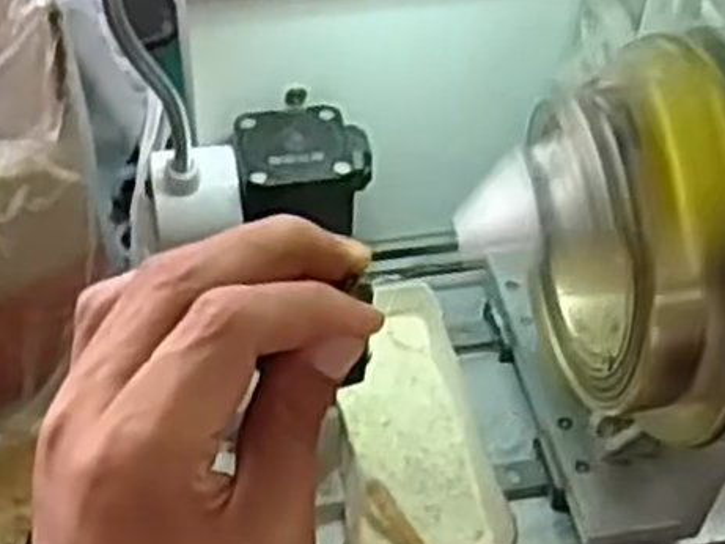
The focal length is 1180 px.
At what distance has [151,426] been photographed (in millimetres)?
288

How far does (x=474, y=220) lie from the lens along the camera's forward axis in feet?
1.077

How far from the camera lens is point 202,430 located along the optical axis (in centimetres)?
29.4

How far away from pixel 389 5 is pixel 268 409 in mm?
192

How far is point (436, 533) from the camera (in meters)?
0.431

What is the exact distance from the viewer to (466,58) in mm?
477

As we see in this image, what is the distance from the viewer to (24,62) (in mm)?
414

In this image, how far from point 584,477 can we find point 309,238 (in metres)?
0.161

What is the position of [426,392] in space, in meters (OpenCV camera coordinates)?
(0.026, 0.049, 0.475)

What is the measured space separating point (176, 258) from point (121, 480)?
0.203 ft

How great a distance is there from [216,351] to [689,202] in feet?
0.400

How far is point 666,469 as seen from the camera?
0.423 meters

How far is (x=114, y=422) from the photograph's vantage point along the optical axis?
11.45 inches

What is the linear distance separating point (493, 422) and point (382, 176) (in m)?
0.113

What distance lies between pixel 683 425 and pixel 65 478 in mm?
172

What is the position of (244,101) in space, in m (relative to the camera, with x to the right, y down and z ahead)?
(-0.046, -0.066, 0.467)

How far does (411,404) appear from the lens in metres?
0.471

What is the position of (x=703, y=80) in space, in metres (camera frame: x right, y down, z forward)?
(0.083, -0.046, 0.297)
